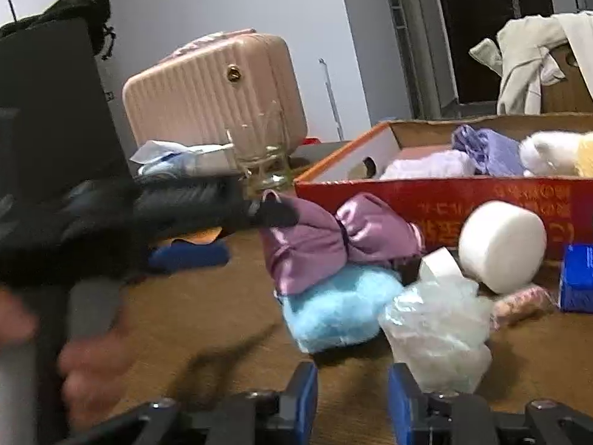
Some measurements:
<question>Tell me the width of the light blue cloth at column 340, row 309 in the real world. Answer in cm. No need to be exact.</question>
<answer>5 centimetres</answer>
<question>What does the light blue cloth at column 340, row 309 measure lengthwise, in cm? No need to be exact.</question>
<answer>8 centimetres</answer>
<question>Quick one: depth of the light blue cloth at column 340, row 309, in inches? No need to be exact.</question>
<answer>11 inches</answer>
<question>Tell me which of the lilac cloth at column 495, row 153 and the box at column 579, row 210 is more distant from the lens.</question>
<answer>the lilac cloth</answer>
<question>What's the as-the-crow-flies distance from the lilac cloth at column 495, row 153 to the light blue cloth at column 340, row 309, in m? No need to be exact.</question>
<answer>0.29 metres</answer>
